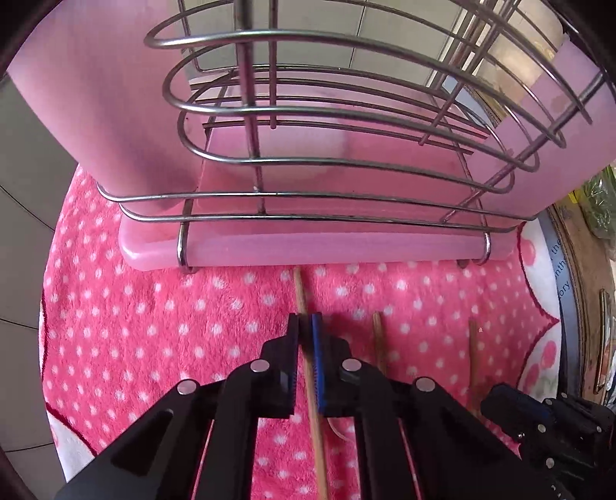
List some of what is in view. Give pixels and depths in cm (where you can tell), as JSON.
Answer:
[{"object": "pink plastic drip tray", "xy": [308, 246], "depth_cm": 10.9}, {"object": "wire dish rack", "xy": [308, 162]}, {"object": "wooden chopstick", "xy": [301, 296], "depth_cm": 13.1}]

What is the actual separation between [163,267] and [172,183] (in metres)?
0.044

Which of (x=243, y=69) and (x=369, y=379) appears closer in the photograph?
(x=243, y=69)

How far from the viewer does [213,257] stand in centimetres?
10.5

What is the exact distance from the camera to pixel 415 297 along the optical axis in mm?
139

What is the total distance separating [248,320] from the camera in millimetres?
125

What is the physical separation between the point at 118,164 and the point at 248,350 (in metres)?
0.110

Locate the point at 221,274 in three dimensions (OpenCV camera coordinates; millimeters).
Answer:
(-50, 8, 132)

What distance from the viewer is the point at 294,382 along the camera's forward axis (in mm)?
76

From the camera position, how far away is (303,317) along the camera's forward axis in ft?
0.410

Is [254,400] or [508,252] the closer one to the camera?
[254,400]

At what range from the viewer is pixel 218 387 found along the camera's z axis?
0.074 metres

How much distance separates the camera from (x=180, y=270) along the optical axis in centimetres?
13.1

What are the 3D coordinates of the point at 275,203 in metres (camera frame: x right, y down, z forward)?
(-0.014, -0.027, 0.110)

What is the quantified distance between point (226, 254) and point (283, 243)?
0.027 meters

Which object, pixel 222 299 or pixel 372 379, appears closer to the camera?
pixel 372 379

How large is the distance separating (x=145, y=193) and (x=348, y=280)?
0.116 metres

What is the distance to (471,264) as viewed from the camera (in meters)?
0.153
